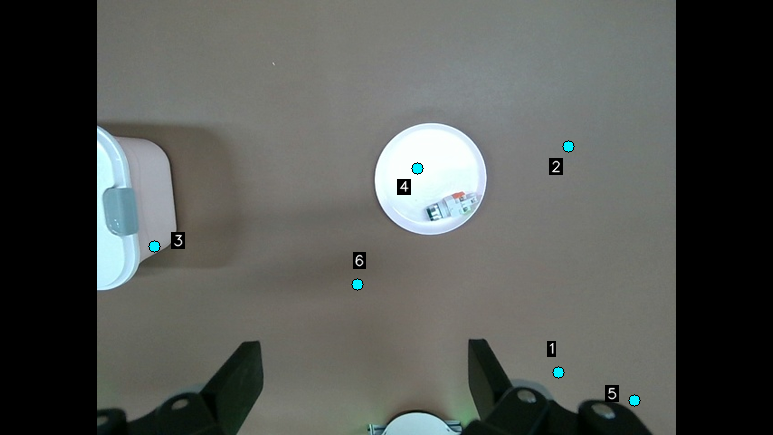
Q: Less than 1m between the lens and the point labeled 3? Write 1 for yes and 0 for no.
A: 1
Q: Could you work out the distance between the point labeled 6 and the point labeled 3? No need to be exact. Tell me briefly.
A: roughly 0.34m
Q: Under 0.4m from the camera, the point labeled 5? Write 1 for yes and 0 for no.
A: 0
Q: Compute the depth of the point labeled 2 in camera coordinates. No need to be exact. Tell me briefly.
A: That's 0.58m.
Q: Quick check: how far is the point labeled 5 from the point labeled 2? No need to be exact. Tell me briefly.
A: I get 0.51m.
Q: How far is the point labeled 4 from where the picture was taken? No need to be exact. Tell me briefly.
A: Looks like 0.59m.
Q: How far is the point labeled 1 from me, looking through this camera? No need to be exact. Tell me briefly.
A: The point labeled 1 sits about 0.66m away.
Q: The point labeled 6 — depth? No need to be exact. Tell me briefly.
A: The point labeled 6 sits about 0.64m away.
